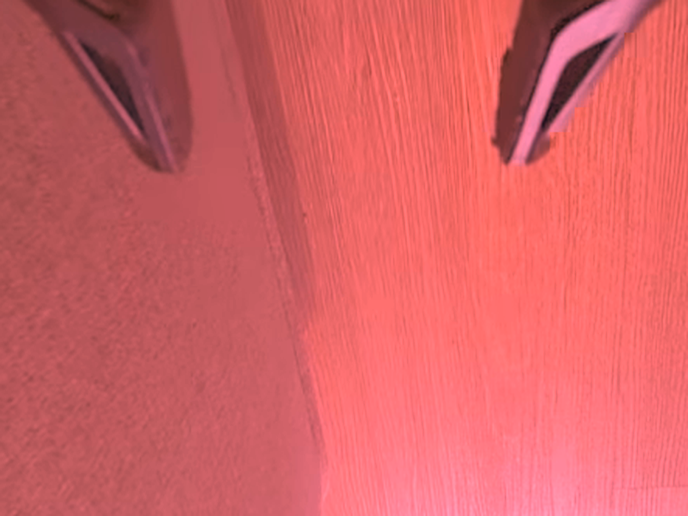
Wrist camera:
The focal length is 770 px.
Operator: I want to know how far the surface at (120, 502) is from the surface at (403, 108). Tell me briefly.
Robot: It's about 29 centimetres.
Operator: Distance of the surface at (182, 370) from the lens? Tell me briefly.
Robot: The surface at (182, 370) sits about 23 centimetres away.
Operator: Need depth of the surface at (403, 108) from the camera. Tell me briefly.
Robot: That's 43 centimetres.
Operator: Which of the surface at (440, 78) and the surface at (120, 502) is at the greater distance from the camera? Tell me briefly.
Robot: The surface at (440, 78) lies farther out.
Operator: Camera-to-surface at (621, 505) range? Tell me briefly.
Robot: Roughly 61 centimetres from the viewpoint.
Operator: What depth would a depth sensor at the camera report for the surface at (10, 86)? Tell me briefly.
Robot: Somewhere near 16 centimetres.
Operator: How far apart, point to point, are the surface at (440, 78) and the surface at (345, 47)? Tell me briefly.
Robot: roughly 5 centimetres
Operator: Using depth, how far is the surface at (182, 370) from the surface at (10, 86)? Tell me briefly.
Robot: They're about 10 centimetres apart.
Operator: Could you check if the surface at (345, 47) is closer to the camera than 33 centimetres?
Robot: No
